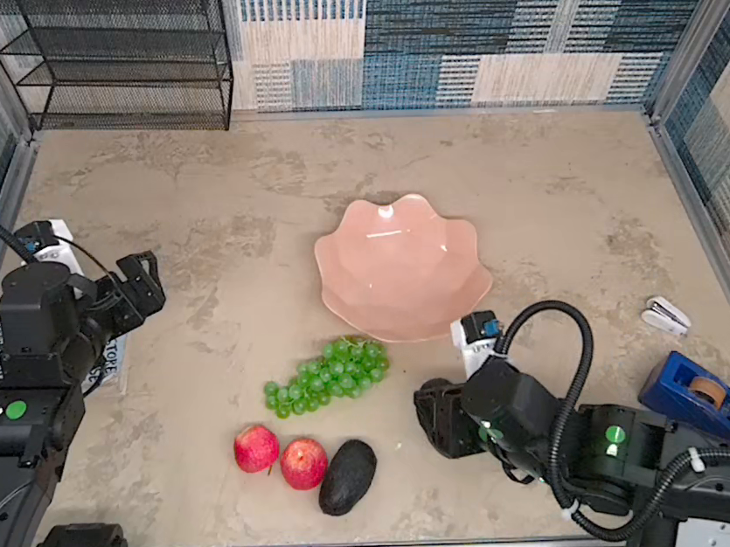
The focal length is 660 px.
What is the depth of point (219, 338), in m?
0.95
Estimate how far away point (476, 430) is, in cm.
68.4
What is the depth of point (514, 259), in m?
1.03
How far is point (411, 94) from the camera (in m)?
1.25
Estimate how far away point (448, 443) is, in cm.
69.1
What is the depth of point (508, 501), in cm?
81.9
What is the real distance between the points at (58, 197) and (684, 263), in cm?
102.2
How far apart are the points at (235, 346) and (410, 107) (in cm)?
58.3
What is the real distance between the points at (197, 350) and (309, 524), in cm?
27.5
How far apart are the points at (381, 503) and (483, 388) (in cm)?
30.6
